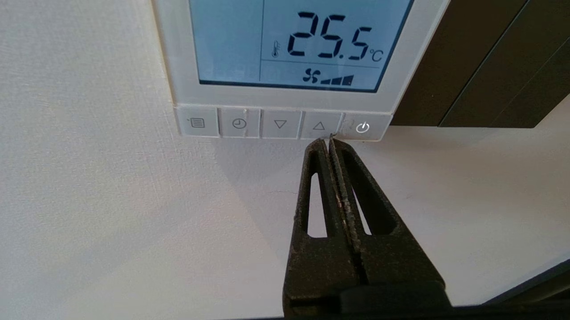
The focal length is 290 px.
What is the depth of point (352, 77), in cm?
9.3
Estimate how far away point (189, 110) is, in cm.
9.7
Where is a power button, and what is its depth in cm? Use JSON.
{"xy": [363, 127], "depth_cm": 10.9}
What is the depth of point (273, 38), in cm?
8.1
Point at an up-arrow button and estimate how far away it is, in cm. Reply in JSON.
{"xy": [318, 126], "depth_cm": 10.7}
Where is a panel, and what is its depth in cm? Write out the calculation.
Position in the image: (285, 95)
Opposite edges: (166, 70), (415, 70)
Size in the image = 415 - 166 = 249 px
Real size ≈ 7.8 cm
Distance from the camera = focal length · real size / size in the image = 290 · 7.8 / 249 = 9.1 cm
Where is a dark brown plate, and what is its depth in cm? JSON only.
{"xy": [472, 62], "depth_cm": 10.4}
